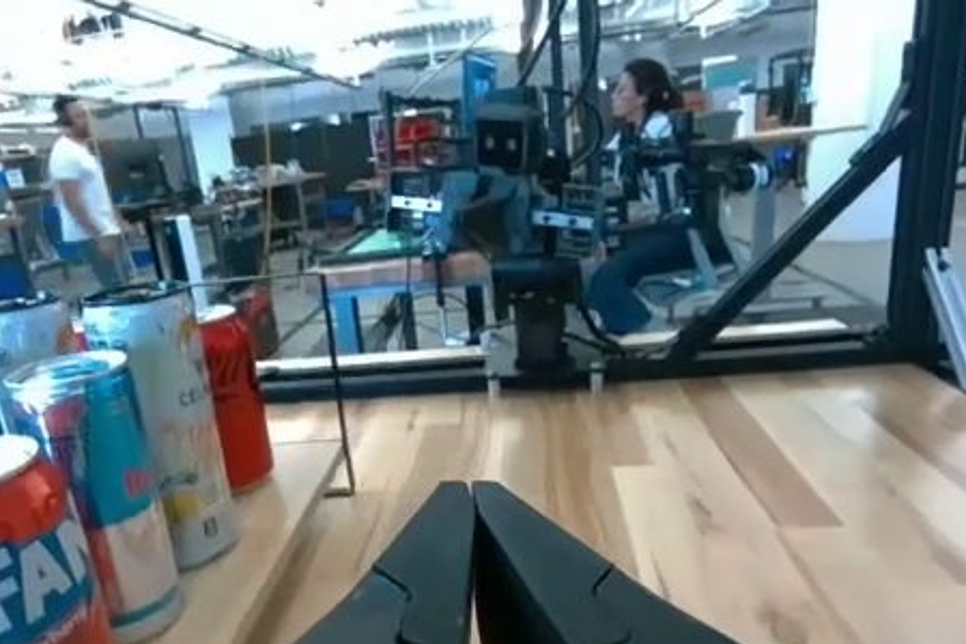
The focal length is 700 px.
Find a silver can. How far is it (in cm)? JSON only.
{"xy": [138, 315], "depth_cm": 34.9}
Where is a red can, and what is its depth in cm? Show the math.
Location: (229, 356)
Edges: (221, 307), (252, 483)
Size in pixels = √((252 - 221)² + (483 - 307)²) = 179 px
Actual size ≈ 12.2 cm
Distance = focal length × actual size / size in pixels = 700 × 12.2 / 179 = 47.7 cm
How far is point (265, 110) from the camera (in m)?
4.36
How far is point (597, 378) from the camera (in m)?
0.73
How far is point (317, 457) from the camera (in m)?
0.53
